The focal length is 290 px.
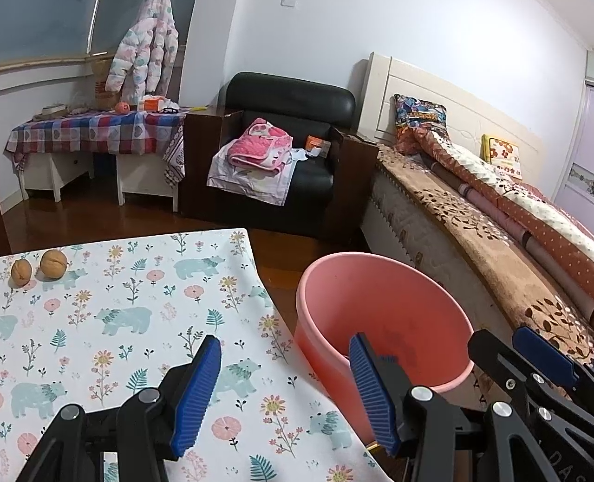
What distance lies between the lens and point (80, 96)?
5.276ft

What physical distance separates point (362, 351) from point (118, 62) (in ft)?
5.724

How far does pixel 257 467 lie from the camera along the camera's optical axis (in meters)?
0.160

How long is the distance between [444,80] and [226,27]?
4.825 ft

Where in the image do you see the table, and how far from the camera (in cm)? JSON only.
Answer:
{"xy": [127, 325], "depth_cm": 24.7}

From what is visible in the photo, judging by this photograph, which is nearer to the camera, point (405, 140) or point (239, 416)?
point (239, 416)

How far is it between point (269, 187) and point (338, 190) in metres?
0.323

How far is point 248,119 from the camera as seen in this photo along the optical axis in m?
1.571

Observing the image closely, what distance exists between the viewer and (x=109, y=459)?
0.429 ft

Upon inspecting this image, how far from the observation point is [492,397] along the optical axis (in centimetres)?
41.4

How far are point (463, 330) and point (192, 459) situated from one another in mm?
325

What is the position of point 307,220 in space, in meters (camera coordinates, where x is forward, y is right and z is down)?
(1.406, 0.052, -0.103)

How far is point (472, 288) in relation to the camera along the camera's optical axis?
1.903ft

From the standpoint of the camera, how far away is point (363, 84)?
1.725 metres

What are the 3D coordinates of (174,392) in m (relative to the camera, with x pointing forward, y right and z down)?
(0.074, -0.038, 0.046)

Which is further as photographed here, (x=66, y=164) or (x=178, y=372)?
(x=66, y=164)

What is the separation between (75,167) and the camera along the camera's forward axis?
4.813ft

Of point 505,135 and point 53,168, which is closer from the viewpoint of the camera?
point 53,168
